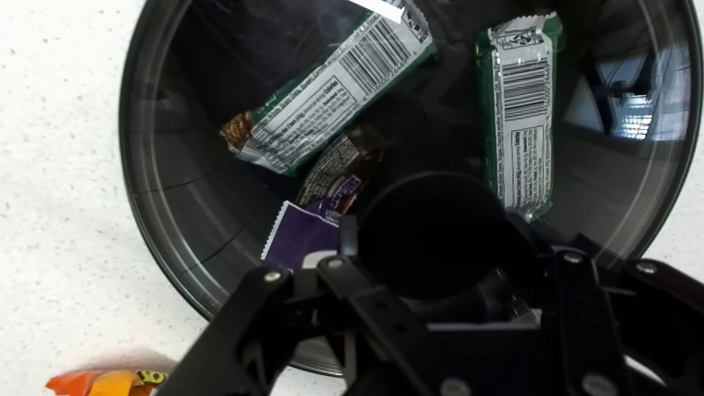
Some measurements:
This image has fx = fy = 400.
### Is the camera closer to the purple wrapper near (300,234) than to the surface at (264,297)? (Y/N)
N

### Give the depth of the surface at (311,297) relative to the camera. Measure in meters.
Roughly 0.112 meters from the viewpoint.

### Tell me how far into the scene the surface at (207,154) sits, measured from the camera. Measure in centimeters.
25.1 centimeters or so.

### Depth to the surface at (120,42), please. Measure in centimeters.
It's 22.9 centimeters away.

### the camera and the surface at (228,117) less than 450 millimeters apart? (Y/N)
Y

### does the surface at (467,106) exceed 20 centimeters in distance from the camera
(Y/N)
Y

